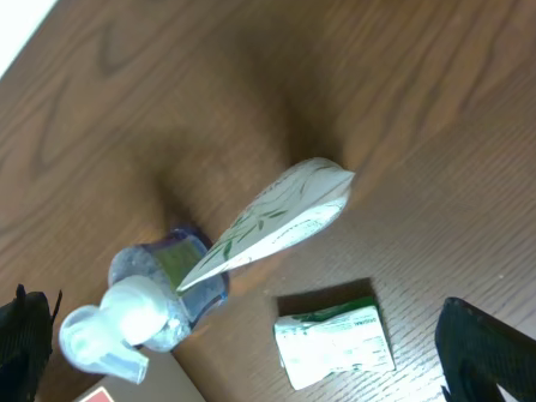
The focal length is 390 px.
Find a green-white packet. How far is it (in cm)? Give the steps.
Position in the image: (331, 340)
Edge pixels: (281, 356), (383, 332)
Span in the image = sqrt((383 - 281)^2 + (356 - 332)^2) = 105 px
Physical span ≈ 8.3 cm
Depth = focal length * physical span / span in the image = 390 * 8.3 / 105 = 30.8 cm
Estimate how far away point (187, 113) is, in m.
0.362
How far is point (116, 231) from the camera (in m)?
0.394
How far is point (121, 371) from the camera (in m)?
0.218
